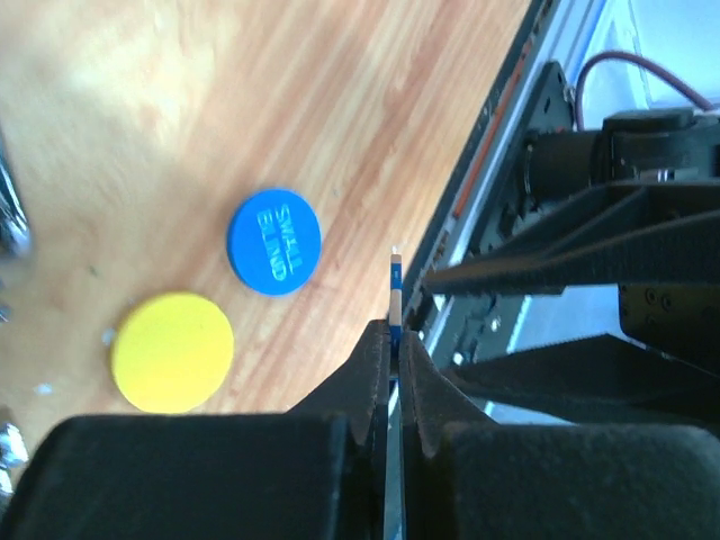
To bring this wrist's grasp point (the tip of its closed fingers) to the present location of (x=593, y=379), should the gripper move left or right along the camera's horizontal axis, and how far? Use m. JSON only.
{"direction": "right", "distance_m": 0.065}

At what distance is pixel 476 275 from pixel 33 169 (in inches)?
5.91

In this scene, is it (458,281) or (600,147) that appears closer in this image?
(458,281)

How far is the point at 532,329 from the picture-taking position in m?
0.443

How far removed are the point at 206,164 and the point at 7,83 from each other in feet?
0.227

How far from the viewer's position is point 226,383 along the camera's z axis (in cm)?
22.9

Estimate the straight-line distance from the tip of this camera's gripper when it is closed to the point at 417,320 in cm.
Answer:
18.7

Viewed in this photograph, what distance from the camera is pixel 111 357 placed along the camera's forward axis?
0.190 meters

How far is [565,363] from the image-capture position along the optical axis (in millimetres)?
166

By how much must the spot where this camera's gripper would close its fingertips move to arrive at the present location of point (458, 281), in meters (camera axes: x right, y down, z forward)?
(0.020, -0.016, 0.004)

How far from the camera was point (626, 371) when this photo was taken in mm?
152

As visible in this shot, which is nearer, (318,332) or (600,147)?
(318,332)

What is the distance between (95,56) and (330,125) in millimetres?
110

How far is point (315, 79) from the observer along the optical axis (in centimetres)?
24.5

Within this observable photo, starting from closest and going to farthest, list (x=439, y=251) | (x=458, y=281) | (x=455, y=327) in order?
1. (x=458, y=281)
2. (x=439, y=251)
3. (x=455, y=327)

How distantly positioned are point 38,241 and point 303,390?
140 mm

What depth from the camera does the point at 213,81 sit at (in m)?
0.208

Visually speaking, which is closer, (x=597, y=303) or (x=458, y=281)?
(x=458, y=281)

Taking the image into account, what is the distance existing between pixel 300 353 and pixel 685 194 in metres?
0.188

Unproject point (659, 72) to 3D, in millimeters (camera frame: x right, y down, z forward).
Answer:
(212, -140, 327)

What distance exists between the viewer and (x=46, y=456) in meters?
0.034

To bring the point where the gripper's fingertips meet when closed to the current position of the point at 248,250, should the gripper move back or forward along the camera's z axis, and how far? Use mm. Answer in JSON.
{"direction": "forward", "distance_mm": 74}

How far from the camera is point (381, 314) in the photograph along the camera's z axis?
11.76 inches

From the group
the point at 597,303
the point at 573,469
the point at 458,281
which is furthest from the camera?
the point at 597,303

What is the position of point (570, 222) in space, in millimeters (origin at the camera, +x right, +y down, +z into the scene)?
(76, -17, 168)

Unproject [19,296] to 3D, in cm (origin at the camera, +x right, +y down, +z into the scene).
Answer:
(-11.3, 0.9, 17.0)

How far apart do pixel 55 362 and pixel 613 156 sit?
33.3 centimetres
